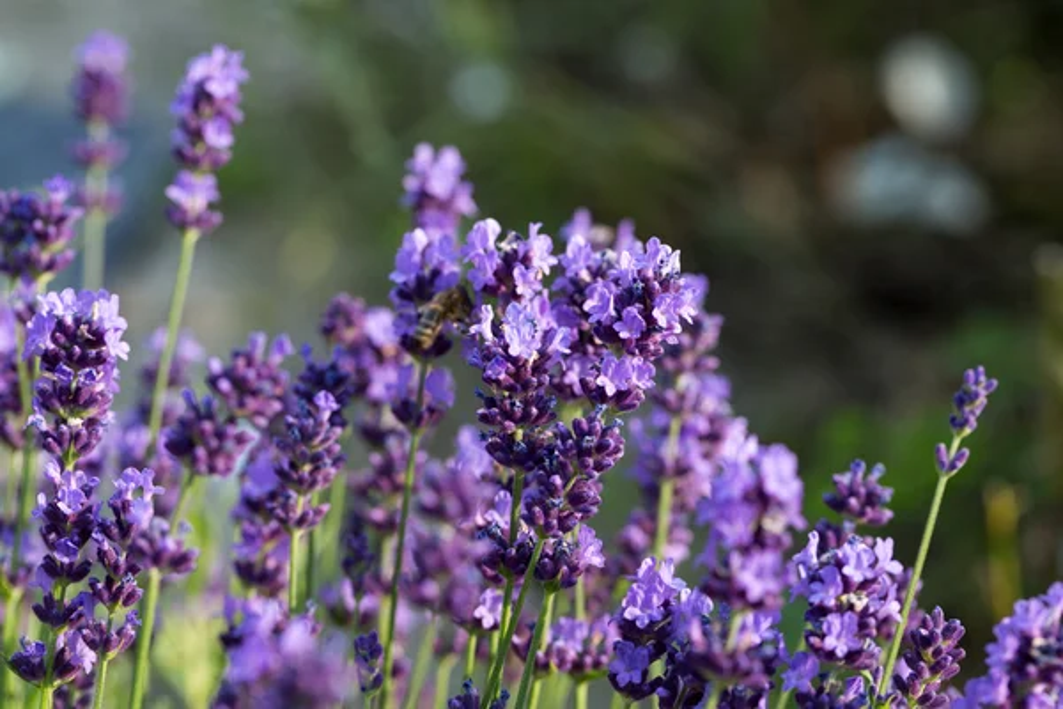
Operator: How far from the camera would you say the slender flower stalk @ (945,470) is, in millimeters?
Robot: roughly 388 millimeters
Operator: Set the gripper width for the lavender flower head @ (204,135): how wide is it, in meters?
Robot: roughly 0.014 meters
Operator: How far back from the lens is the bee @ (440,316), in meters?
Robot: roughly 0.421 meters
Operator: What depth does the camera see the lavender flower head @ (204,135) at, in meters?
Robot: roughly 0.463 meters
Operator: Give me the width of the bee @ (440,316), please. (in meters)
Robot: roughly 0.005 meters
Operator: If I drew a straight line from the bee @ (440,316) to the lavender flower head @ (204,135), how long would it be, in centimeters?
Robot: roughly 8.2 centimeters
